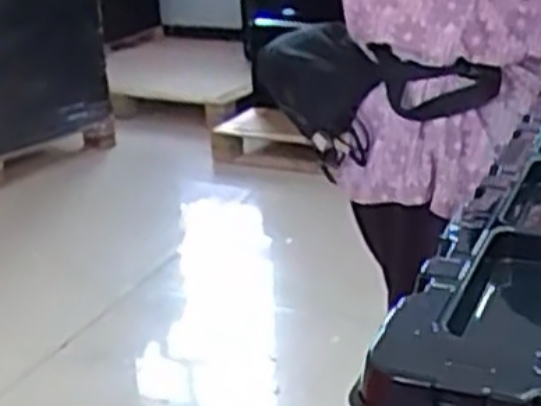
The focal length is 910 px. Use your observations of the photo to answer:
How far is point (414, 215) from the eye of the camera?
102.8cm

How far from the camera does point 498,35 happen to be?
0.99 meters

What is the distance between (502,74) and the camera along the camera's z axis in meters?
1.00

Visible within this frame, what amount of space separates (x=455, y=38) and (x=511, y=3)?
0.08 meters

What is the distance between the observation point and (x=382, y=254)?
3.760 feet

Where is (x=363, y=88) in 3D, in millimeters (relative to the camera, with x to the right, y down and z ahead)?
(109, -134, 1063)

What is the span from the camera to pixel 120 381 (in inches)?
87.03

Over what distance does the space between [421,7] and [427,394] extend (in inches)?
32.44

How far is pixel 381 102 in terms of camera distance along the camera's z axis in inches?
40.60

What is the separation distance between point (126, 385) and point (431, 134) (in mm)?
1415

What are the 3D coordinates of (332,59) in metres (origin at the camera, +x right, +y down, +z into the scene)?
(0.074, -0.170, 1.084)

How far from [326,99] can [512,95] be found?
0.22 m

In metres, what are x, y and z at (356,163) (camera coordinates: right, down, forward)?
(0.104, -0.047, 1.095)

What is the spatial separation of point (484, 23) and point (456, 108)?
0.318 ft

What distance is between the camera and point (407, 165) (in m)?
1.03

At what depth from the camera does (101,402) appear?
6.979ft

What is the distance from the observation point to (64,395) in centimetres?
214.3

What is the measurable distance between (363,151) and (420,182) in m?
0.09
